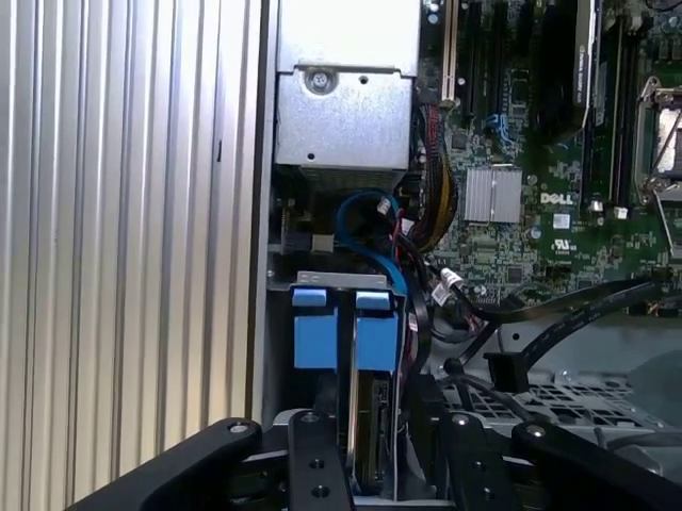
For this image, determine the depth of the surface at (4,227). Give it in inches. Roughly is fine. -> 14 inches
Judging from the image, how far is the surface at (368,21) from the surface at (299,199)? Give it in inches. Roughly is fine. -> 4 inches
how far away is the surface at (368,21) from the camera in this shot
Give it in inches. Roughly is fine. -> 8 inches
Which sits in front relative to the camera, the surface at (299,199) or the surface at (562,232)? -> the surface at (299,199)
